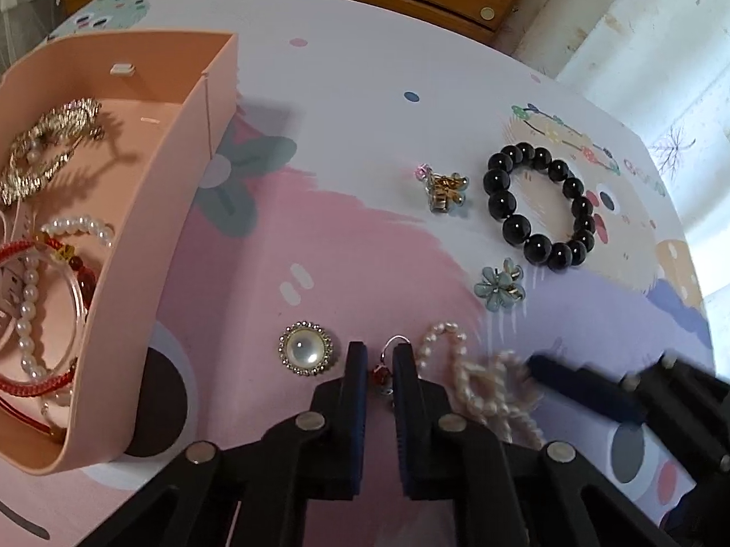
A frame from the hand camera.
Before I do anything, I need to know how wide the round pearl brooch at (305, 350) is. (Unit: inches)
Somewhere near 0.8 in.
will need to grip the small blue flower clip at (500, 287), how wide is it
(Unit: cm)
Probably around 2.1 cm.
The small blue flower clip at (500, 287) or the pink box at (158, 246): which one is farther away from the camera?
the small blue flower clip
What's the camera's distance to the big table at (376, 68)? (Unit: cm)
Around 21.5 cm.
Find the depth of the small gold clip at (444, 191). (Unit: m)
About 0.162 m from the camera.
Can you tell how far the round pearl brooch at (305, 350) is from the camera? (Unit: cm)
Maybe 12.6 cm.
